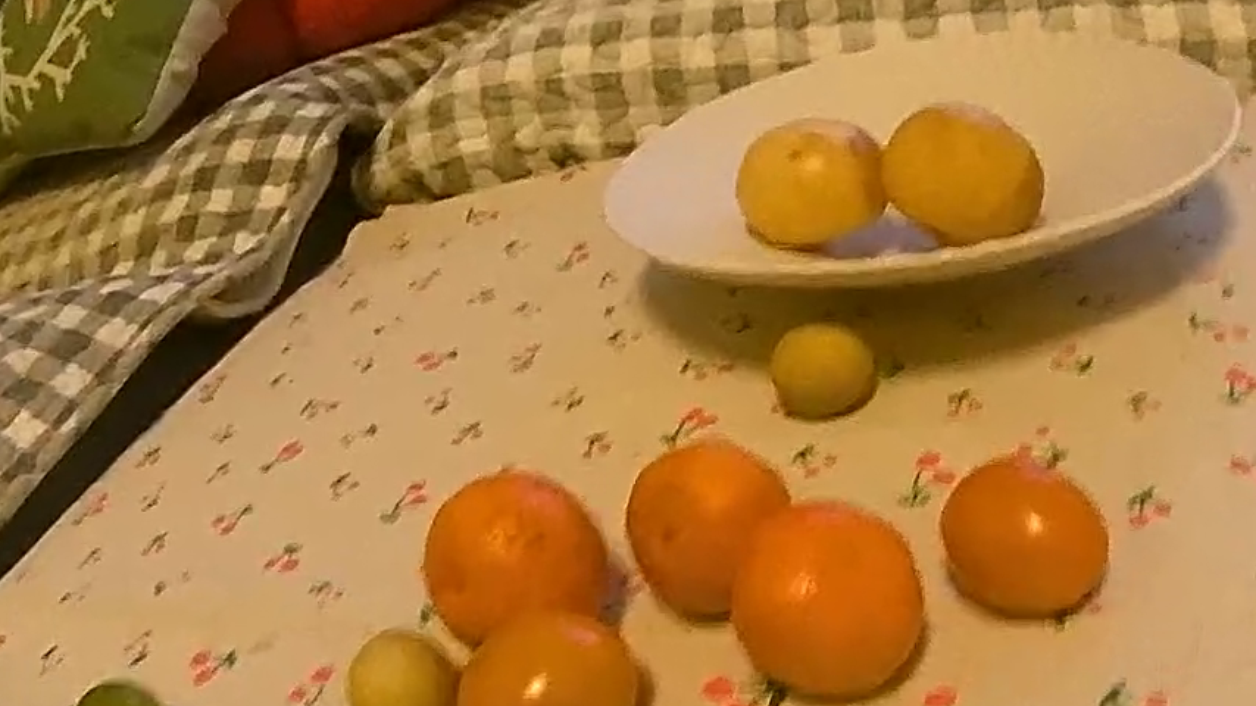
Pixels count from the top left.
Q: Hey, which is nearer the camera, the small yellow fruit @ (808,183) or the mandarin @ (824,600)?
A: the mandarin
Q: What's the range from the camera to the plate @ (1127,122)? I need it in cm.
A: 34.2 cm
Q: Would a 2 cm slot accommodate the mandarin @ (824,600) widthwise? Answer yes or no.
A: no
